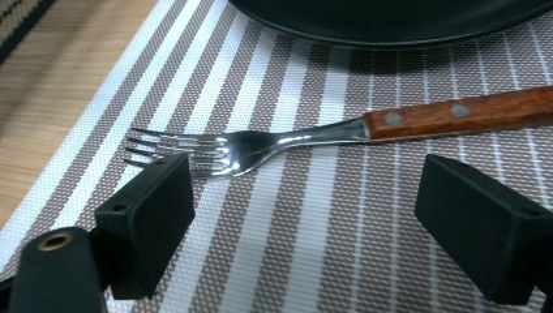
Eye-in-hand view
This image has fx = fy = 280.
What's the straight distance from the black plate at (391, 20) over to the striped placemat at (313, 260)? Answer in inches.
5.1 inches
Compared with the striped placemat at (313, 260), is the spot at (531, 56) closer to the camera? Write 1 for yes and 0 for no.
0
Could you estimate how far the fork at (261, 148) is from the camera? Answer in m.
0.130 metres
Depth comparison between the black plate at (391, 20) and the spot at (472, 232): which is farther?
the black plate at (391, 20)
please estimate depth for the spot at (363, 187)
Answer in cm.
11.7 centimetres
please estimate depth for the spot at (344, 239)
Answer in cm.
10.8 centimetres
